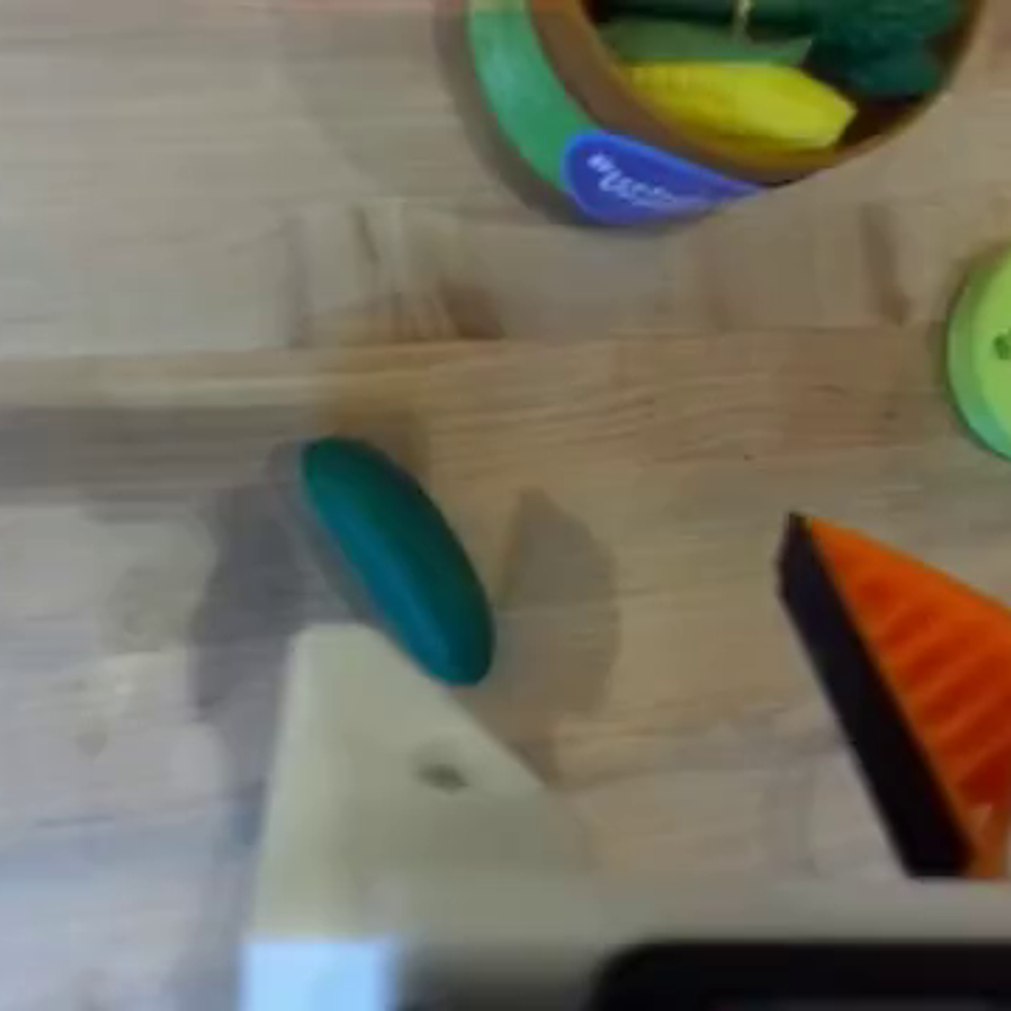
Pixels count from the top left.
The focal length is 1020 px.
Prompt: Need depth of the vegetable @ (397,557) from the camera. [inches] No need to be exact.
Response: 12 inches.

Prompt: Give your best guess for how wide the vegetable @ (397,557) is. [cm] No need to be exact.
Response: 3 centimetres.

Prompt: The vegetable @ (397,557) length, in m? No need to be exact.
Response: 0.09 metres.

